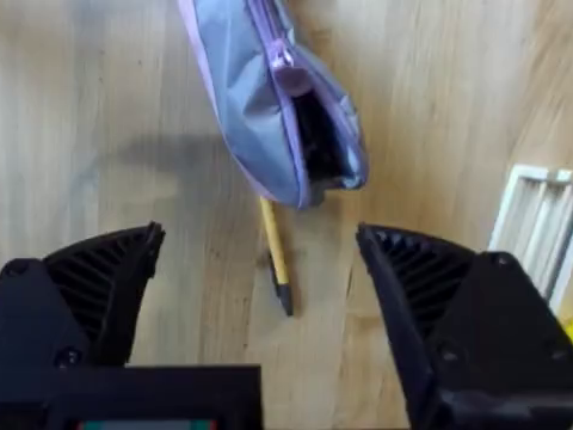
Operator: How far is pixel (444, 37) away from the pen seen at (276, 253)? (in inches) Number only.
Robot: 9.5
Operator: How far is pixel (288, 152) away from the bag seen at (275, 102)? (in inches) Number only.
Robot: 1.3
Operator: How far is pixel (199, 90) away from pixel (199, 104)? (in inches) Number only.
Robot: 0.5
